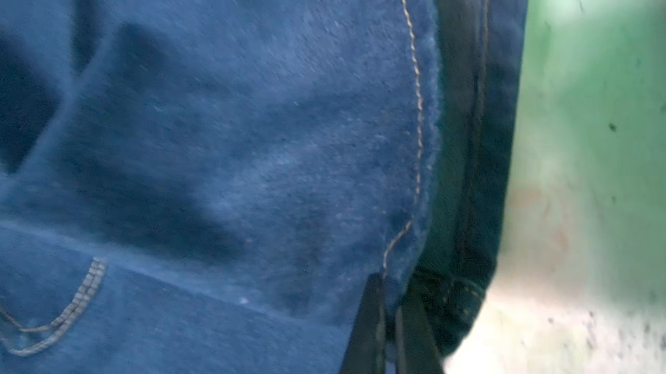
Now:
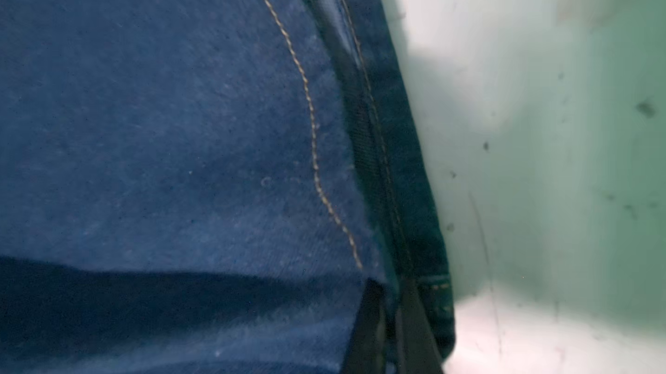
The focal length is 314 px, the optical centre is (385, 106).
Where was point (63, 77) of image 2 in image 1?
out of view
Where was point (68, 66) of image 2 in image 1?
out of view
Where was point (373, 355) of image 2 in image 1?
on the gripper
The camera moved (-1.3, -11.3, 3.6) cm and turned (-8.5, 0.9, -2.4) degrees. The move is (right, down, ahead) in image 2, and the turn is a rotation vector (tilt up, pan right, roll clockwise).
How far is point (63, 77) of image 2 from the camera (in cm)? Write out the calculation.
In image 1: out of view, so can't triangulate
Depth by eye ≈ 12.3 cm
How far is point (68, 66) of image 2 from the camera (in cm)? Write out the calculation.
In image 1: out of view, so can't triangulate
Depth by eye ≈ 12.3 cm
